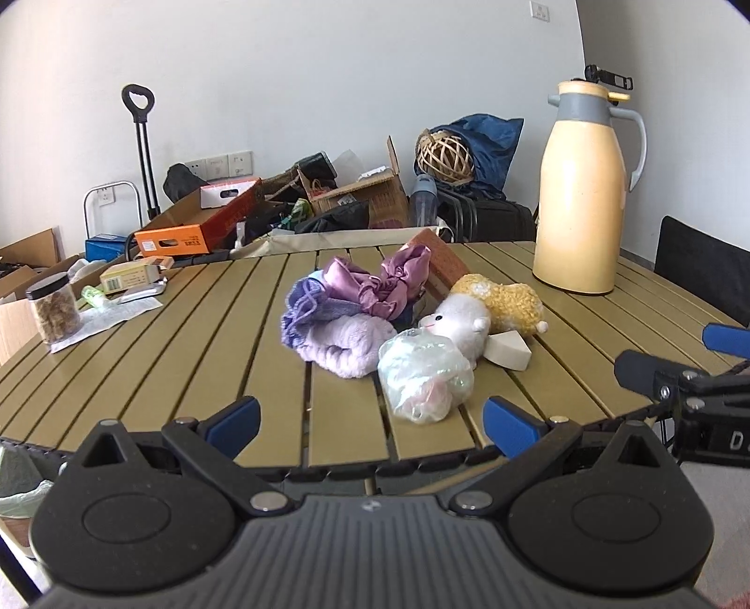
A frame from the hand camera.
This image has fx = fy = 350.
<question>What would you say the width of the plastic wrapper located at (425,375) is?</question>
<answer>about 2.4 inches</answer>
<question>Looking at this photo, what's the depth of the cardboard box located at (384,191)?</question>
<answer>about 32.6 inches</answer>
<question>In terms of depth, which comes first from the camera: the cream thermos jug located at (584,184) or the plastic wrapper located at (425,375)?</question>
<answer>the plastic wrapper</answer>
